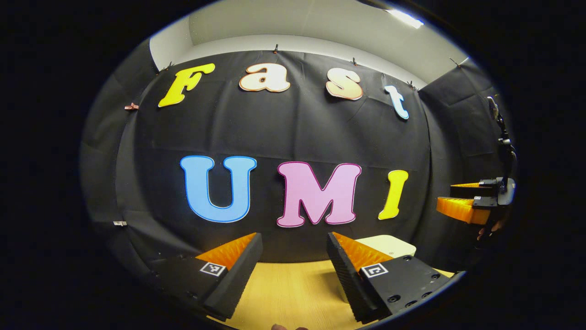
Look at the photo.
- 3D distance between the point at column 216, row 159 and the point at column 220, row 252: 50 centimetres
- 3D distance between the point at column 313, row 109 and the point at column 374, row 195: 50 centimetres
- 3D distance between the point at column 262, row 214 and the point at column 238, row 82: 67 centimetres
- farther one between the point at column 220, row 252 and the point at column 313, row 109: The point at column 313, row 109
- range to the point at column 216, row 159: 51 centimetres
